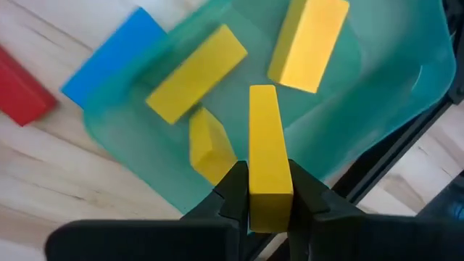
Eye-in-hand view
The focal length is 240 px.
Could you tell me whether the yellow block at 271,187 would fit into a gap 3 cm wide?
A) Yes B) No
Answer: A)
